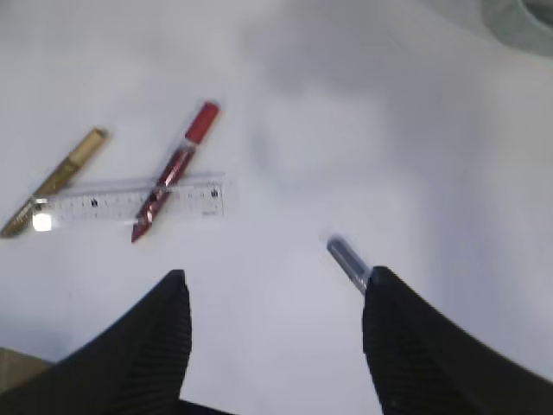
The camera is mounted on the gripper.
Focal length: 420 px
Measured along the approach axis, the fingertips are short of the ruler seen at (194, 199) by 21.3 cm.
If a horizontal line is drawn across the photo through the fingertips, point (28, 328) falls below it.
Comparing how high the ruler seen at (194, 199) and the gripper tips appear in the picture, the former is higher.
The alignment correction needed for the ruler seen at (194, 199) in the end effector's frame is 6.1 cm left and 7.5 cm down.
